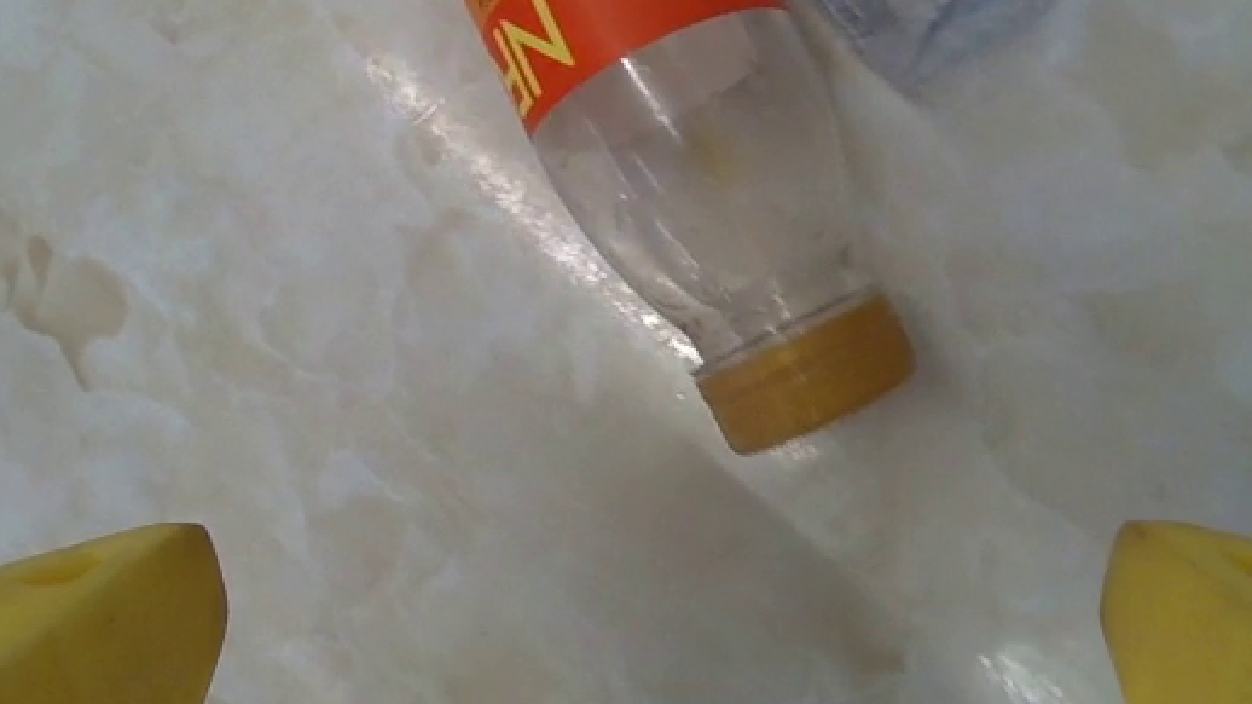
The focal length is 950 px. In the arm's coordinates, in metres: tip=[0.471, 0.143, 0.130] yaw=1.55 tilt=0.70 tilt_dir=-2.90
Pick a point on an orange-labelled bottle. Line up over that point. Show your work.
Orange-labelled bottle: pixel (610, 35)
Going straight down, the gripper lands at: (776, 490)
Gap right in the picture ≈ -0.020 m
Gap up in the picture ≈ 0.081 m
Picture right, in the arm's axes = (cos(yaw), sin(yaw)) = (cos(1.55), sin(1.55)) = (0.021, 1.000)
Picture up, in the arm's axes = (-sin(yaw), cos(yaw)) = (-1.000, 0.021)
Move = gap right × picture right + gap up × picture up = -0.020 × (0.021, 1.000) + 0.081 × (-1.000, 0.021) = (-0.081, -0.018) m
Goal = tip + move = (0.471, 0.143) + (-0.081, -0.018) = (0.390, 0.125) m
Length of the move = √((-0.081)² + (-0.018)²) = 0.083 m
Lined up before the move (within 0.02 m)? 0.083 ≥ 0.02, so no
